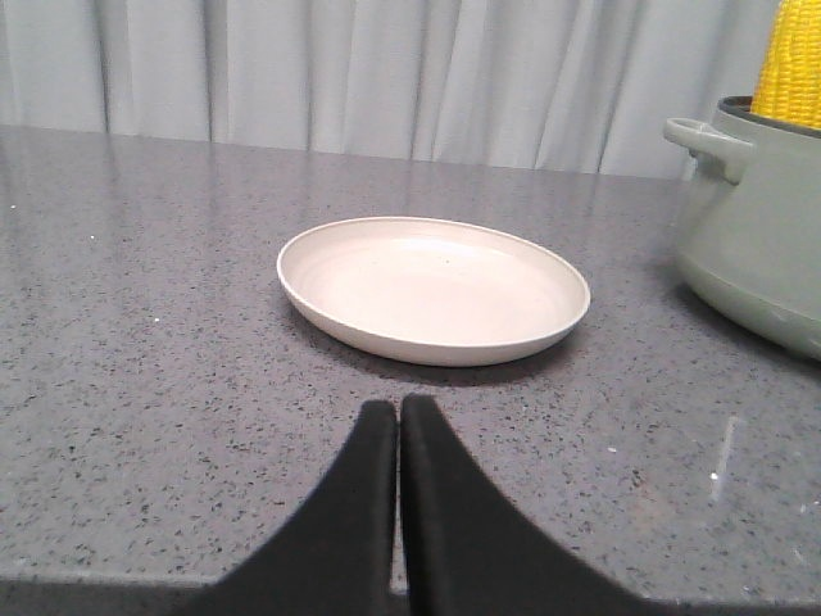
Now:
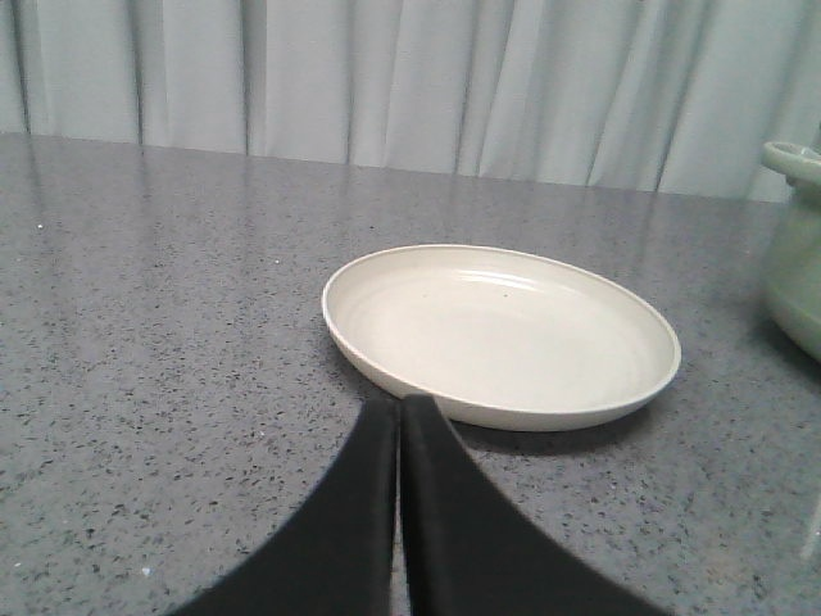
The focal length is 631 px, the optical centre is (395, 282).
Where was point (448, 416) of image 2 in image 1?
[385, 354]
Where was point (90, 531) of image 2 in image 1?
[72, 447]
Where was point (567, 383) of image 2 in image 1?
[494, 329]
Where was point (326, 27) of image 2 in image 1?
[284, 20]
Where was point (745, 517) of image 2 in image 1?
[634, 429]
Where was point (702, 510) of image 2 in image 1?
[598, 424]
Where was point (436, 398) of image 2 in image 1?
[374, 337]
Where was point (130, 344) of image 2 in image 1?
[101, 305]
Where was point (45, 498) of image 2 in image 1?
[31, 423]
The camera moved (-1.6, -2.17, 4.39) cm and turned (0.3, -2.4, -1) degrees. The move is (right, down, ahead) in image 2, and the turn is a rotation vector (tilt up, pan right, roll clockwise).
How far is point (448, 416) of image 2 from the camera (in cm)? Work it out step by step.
Match in image 1: (385, 354)
Lens distortion: small
Without the rotation = (385, 354) rotated by (-0.3, 2.4, 1) degrees = (410, 357)
Parallax in y = 357 - 416 = -59 px
Pixels from centre = 357 - 282 = 75 px
Depth = (focal length * move down - pixels from centre * move ahead) / parallax = (631 * (-2.17) - 75 * 4.39) / (-59) = (-1369.27 - 329.25) / (-59) = -1698.52 / (-59) = 28.8 cm
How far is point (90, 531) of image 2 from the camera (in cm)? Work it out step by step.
Match in image 1: (72, 447)
Lens distortion: small
Without the rotation = (72, 447) rotated by (-0.3, 2.4, 1) degrees = (101, 442)
Parallax in y = 442 - 531 = -89 px
Pixels from centre = 442 - 282 = 160 px
Depth = (focal length * move down - pixels from centre * move ahead) / parallax = (631 * (-2.17) - 160 * 4.39) / (-89) = (-1369.27 - 702.4) / (-89) = -2071.67 / (-89) = 23.3 cm
